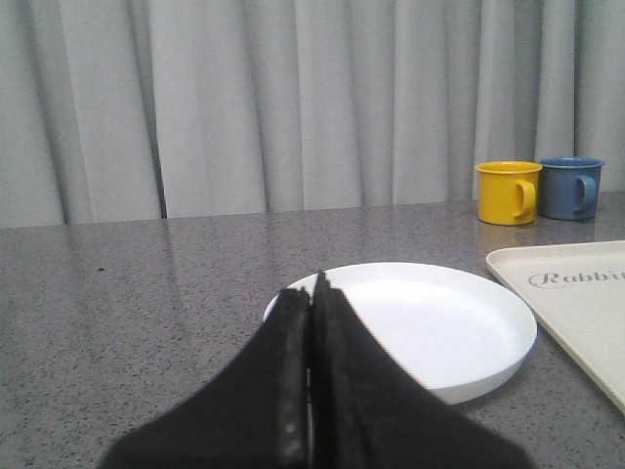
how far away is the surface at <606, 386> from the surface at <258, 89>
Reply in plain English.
Somewhere around 566 millimeters.
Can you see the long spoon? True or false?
False
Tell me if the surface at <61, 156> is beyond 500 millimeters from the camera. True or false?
True
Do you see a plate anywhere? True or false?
True
